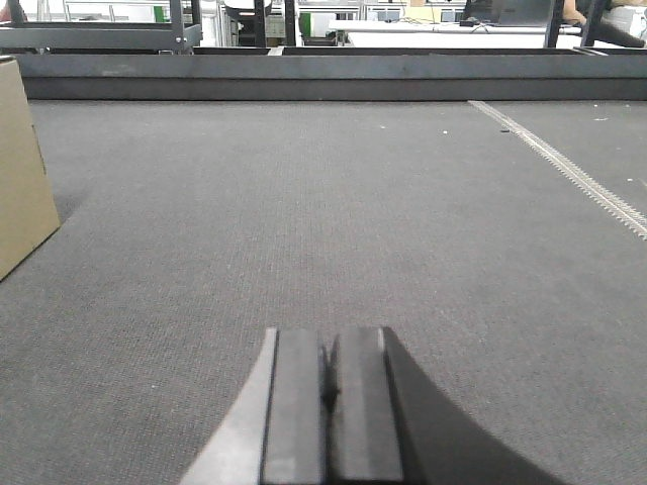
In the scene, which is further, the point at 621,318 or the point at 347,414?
the point at 621,318

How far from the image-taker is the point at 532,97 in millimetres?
964

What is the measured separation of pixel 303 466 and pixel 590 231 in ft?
1.511

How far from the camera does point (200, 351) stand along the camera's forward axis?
0.316 metres

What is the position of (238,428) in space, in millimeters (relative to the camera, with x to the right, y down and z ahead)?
(-14, 33, 82)

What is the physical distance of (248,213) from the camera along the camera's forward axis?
50.0 cm

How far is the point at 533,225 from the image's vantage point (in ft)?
1.573

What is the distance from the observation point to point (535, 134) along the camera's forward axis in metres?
0.765

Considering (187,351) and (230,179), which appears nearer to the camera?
(187,351)

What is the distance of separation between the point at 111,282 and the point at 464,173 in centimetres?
41.4

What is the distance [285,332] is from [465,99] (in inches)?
36.73

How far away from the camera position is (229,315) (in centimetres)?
34.9

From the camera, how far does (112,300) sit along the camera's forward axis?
0.365 m

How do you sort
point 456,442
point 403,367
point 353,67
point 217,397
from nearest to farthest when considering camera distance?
1. point 456,442
2. point 403,367
3. point 217,397
4. point 353,67

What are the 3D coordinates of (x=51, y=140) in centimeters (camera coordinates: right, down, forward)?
(-38.8, -12.2, 72.3)

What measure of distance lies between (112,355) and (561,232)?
15.11 inches

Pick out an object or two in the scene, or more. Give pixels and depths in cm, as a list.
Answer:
- conveyor (354, 223): 47.8 cm
- cardboard box (22, 172): 42.6 cm

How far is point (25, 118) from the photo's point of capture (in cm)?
42.7
